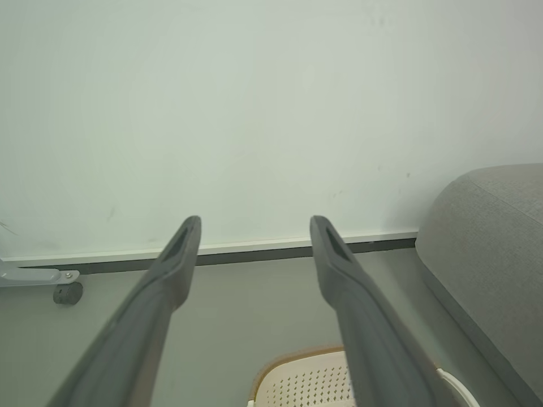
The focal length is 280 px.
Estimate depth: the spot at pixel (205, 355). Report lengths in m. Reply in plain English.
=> It's 0.559 m away.
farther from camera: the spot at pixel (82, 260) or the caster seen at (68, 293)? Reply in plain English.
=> That's the spot at pixel (82, 260).
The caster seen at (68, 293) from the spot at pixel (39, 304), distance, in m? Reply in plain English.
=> Around 0.117 m.
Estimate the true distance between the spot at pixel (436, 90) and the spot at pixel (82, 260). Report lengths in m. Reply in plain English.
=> I'd say 0.970 m.
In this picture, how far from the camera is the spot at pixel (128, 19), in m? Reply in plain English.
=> It's 0.478 m away.
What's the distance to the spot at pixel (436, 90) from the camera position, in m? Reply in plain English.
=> Approximately 0.643 m.
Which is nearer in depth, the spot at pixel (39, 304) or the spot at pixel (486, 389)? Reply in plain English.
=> The spot at pixel (486, 389) sits closer.
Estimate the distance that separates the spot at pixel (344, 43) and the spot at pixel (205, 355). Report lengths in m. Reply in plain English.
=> Around 0.704 m, point to point.
